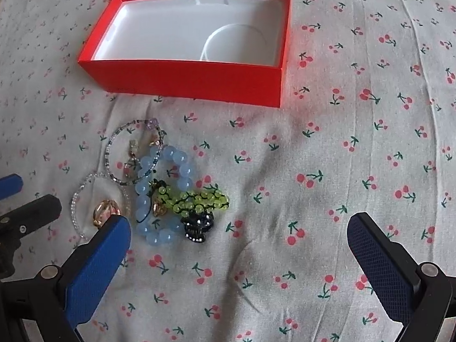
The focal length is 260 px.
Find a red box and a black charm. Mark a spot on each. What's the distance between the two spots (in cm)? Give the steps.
Red box: pixel (141, 46), depth ~ 20.7 cm
Black charm: pixel (197, 222), depth ~ 17.3 cm
Gap in the image plane ~ 15.3 cm
Depth gap = 20.7 - 17.3 = 3.4 cm
Total distance = sqrt(gap in the image plane**2 + depth gap**2) = sqrt(15.3**2 + 3.4**2) = 15.7 cm
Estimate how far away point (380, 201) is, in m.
0.168
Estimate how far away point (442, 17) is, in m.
0.215
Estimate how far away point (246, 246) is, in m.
0.172
